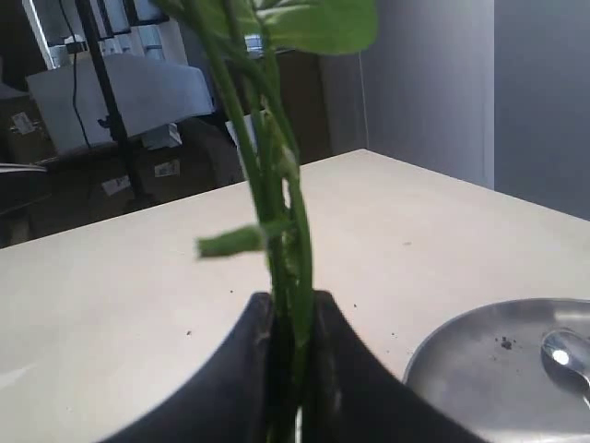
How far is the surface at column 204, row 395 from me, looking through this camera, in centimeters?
Maybe 7.0cm.
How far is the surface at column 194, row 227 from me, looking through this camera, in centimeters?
Maybe 71.5cm.
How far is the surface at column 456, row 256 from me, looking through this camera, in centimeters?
Maybe 51.6cm.
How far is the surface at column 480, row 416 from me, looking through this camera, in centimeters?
Maybe 31.5cm.
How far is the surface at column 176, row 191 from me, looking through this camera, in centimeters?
Maybe 207.7cm.
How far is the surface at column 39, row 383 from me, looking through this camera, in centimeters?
Maybe 42.0cm.
